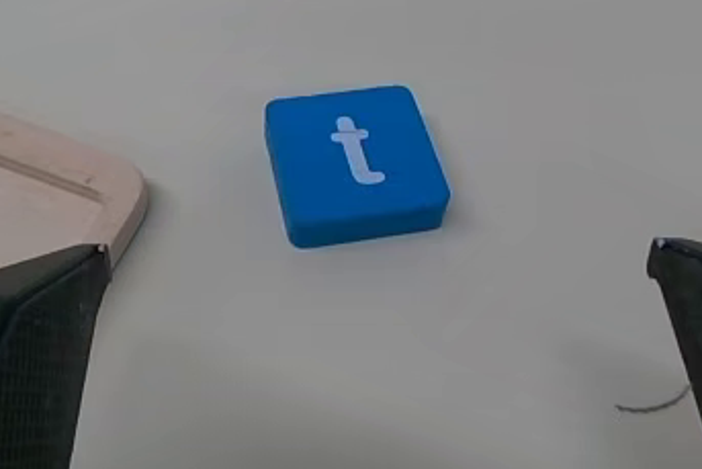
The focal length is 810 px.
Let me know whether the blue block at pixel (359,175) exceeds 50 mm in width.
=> no
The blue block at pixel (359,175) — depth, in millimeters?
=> 161 mm
